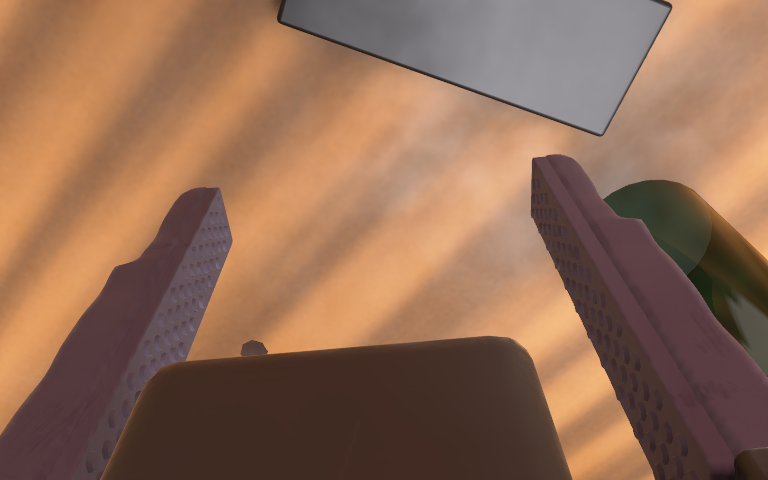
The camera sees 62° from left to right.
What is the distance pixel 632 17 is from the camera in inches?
8.74

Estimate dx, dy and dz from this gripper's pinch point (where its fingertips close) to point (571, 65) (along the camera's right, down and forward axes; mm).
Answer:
(70, -53, 61)

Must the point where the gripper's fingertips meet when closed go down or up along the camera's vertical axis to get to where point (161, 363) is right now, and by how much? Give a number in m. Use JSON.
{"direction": "down", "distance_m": 0.033}

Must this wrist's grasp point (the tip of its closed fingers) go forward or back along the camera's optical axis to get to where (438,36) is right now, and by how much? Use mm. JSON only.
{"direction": "forward", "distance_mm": 55}

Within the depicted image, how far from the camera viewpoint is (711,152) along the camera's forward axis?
259 mm

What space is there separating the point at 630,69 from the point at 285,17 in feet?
0.411

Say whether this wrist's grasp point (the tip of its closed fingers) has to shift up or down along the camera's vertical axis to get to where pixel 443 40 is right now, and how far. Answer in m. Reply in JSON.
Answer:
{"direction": "up", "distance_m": 0.060}

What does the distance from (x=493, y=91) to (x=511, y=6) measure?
30mm

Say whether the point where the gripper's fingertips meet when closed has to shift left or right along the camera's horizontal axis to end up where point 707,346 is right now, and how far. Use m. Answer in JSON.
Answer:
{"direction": "right", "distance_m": 0.049}

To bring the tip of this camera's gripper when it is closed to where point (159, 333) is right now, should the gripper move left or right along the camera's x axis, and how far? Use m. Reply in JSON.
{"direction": "left", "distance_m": 0.040}

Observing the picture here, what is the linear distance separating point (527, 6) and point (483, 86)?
31 mm

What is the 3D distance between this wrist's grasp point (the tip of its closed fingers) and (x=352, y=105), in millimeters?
89

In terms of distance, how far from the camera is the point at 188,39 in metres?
0.233

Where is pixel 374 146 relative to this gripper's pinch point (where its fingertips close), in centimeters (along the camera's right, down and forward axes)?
(-0.2, -2.7, 8.6)

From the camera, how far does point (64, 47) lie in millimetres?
233

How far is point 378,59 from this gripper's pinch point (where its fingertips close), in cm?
9.0

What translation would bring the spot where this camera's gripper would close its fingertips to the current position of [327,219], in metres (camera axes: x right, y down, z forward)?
(-0.022, 0.002, 0.102)

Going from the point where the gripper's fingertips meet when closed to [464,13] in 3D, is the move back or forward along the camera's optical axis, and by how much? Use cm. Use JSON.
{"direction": "forward", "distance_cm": 5.2}

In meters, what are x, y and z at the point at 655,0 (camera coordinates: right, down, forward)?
(0.094, -0.083, 0.220)

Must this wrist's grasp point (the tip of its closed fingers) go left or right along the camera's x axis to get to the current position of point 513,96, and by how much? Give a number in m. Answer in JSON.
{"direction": "right", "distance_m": 0.050}
